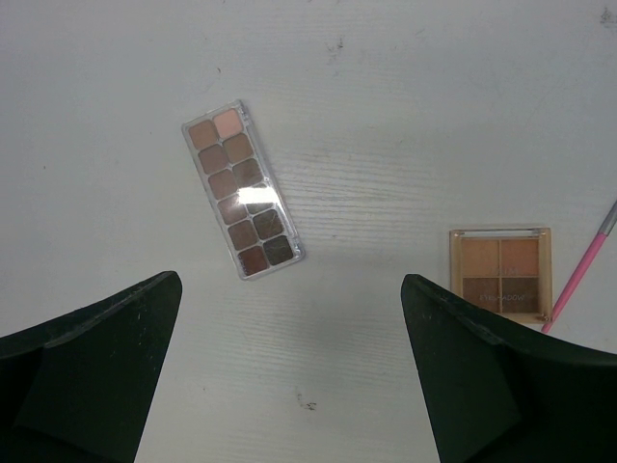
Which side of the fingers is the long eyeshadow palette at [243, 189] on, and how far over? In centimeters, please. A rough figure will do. 4 centimeters to the left, more or less.
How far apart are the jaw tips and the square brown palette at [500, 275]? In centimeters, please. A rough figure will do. 19 centimeters in a straight line.
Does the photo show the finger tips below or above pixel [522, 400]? The finger tips appear above pixel [522, 400] in the photo.
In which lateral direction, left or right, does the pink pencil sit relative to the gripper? Right, I think.
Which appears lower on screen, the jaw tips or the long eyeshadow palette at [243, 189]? The jaw tips are lower in the picture.
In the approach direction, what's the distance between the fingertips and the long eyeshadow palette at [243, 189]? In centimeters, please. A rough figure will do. Still 13 centimeters.
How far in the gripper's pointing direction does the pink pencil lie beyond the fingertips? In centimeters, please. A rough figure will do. 7 centimeters ahead.
